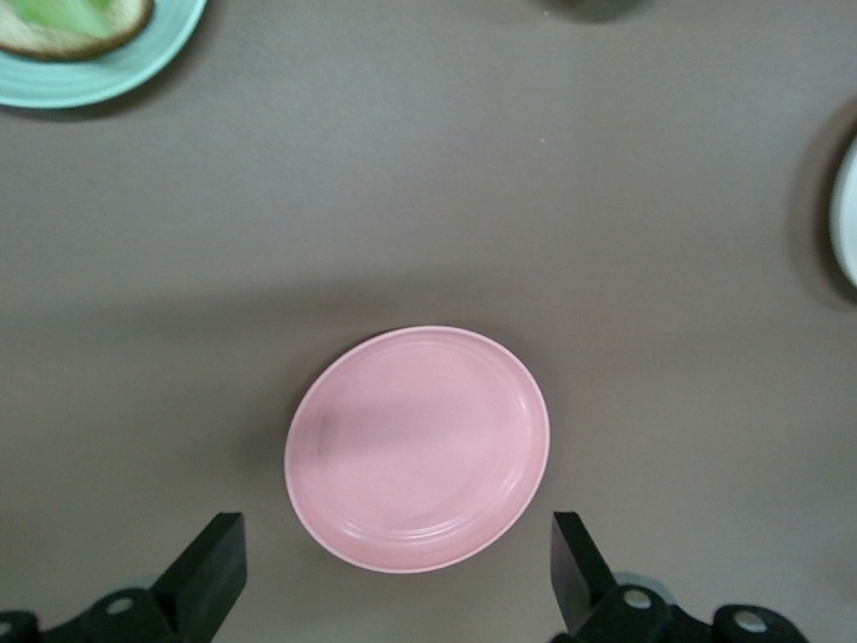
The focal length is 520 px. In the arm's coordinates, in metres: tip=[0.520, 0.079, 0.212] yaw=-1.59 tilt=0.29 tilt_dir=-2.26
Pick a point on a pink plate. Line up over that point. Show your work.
Pink plate: at (417, 449)
Where the gripper would land: (346, 336)
Offset right in the image ≈ 0.048 m
Offset up in the image ≈ -0.094 m
Image right, in the arm's axes = (cos(yaw), sin(yaw)) = (cos(-1.59), sin(-1.59)) = (-0.019, -1.000)
Image up, in the arm's axes = (-sin(yaw), cos(yaw)) = (1.000, -0.019)
Move = offset right × image right + offset up × image up = 0.048 × (-0.019, -1.000) + (-0.094) × (1.000, -0.019) = (-0.095, -0.046) m
New position = tip + move = (0.520, 0.079) + (-0.095, -0.046) = (0.425, 0.033) m
Distance to move = √((-0.095)² + (-0.046)²) = 0.106 m
Lined up to begin with (within 0.02 m)? 0.106 ≥ 0.02, so no
